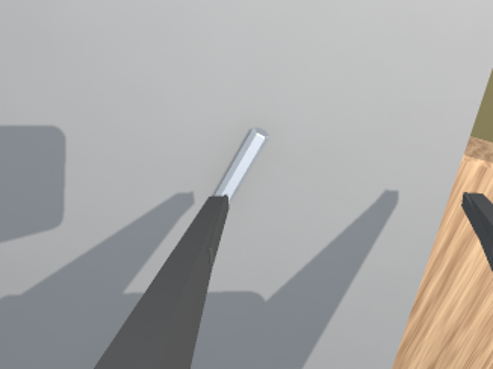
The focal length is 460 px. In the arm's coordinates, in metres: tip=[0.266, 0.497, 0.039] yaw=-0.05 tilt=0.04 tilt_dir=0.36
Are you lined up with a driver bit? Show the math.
Driver bit: at (242, 164)
Spot straight below the gripper: (334, 145)
Offset right in the image ≈ -0.035 m
Offset up in the image ≈ -0.004 m
Image right, in the arm's axes = (cos(yaw), sin(yaw)) = (cos(-0.05), sin(-0.05)) = (0.999, -0.050)
Image up, in the arm's axes = (-sin(yaw), cos(yaw)) = (0.050, 0.999)
Move = offset right * image right + offset up * image up = -0.035 * (0.999, -0.050) + (-0.004) * (0.050, 0.999) = (-0.035, -0.002) m
New position = tip + move = (0.266, 0.497) + (-0.035, -0.002) = (0.231, 0.495) m
Distance to move = sqrt((-0.035)^2 + (-0.002)^2) = 0.035 m
Lined up (within 0.02 m)? 0.035 >= 0.02, so no
